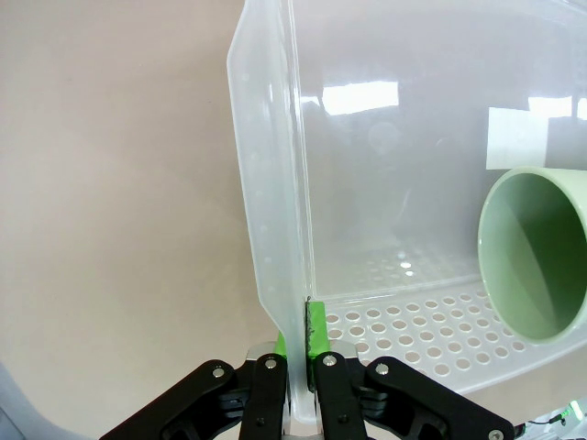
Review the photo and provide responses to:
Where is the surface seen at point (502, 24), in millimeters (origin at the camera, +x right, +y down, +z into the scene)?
(132, -127, 153)

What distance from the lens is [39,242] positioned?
214mm

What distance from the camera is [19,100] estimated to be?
17.1 cm

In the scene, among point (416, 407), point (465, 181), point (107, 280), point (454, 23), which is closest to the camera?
point (416, 407)

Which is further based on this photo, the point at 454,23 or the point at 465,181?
the point at 465,181

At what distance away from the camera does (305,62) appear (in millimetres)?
167

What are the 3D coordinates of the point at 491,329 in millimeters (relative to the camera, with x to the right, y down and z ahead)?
(124, 66, 176)

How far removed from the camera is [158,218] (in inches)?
7.92

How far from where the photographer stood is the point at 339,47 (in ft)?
0.536

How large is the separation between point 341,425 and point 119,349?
0.246 m

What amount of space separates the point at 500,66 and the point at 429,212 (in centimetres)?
10.8

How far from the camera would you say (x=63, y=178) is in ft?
0.634

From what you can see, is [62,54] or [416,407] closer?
[416,407]

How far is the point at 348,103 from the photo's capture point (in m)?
0.176

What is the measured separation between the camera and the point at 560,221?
185mm

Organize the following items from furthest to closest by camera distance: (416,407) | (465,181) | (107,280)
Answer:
(107,280) > (465,181) > (416,407)

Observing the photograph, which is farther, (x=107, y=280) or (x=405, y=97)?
(x=107, y=280)

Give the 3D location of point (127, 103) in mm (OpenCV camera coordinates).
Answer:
(-99, -73, 174)

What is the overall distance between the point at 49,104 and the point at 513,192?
0.313m

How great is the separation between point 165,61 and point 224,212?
9.7 cm

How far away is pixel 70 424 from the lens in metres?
0.320

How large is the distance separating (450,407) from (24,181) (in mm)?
290

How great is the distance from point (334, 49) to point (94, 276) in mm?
228
